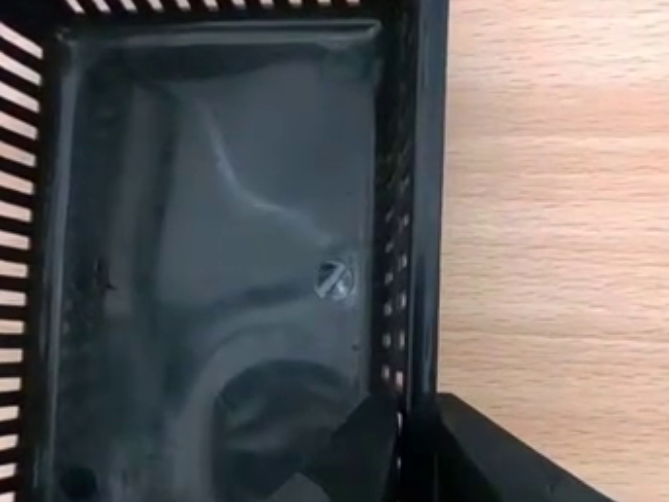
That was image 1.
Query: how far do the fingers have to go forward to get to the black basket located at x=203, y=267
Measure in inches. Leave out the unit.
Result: 2.6
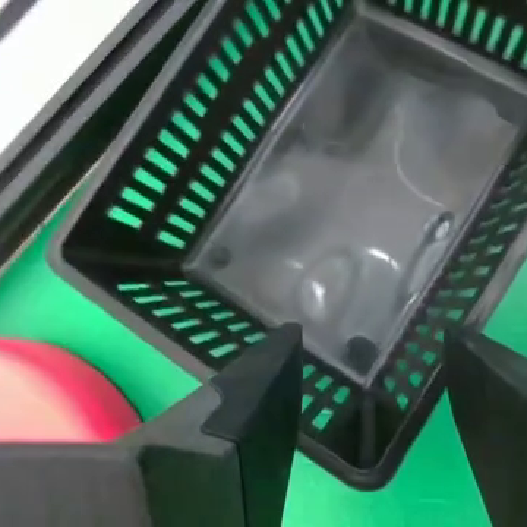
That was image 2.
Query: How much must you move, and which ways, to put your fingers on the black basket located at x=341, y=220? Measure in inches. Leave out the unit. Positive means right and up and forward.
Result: -0.2, +0.5, +2.9
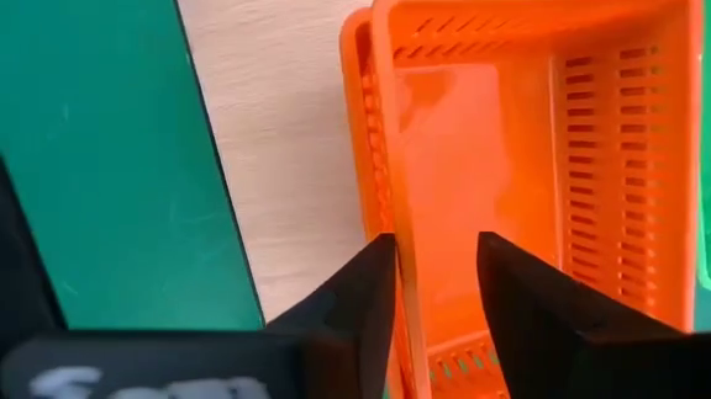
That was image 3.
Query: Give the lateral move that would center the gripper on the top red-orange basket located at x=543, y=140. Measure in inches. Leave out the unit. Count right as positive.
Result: +2.5
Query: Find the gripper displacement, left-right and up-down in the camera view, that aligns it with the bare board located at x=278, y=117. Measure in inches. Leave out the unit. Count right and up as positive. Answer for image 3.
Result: -2.9, +0.5
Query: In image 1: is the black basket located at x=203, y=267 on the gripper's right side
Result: No.
